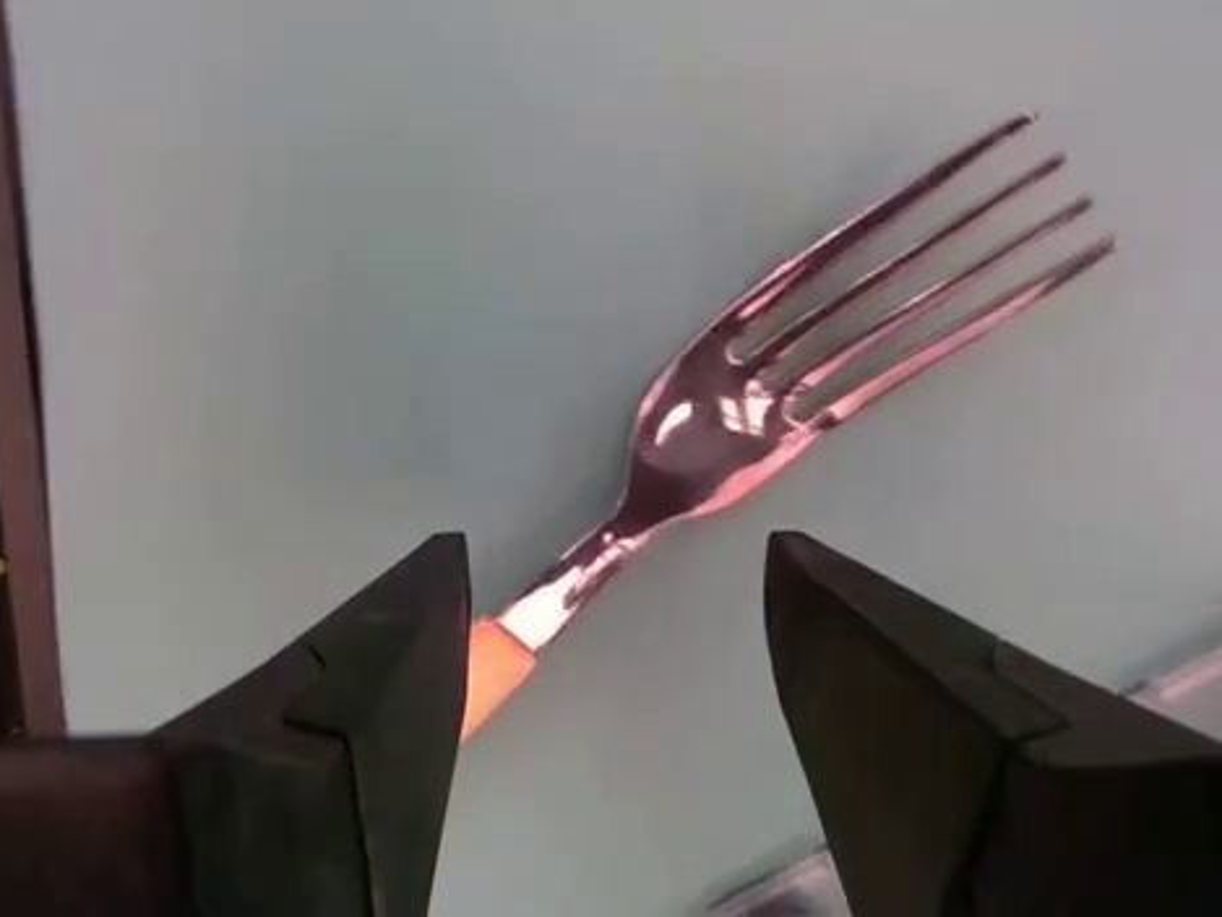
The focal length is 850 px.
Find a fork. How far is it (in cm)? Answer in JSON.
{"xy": [733, 410], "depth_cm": 12.2}
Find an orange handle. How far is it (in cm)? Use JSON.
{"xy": [501, 660], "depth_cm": 13.2}
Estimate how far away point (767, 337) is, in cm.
12.0
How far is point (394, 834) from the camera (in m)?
0.075
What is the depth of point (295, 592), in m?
0.131
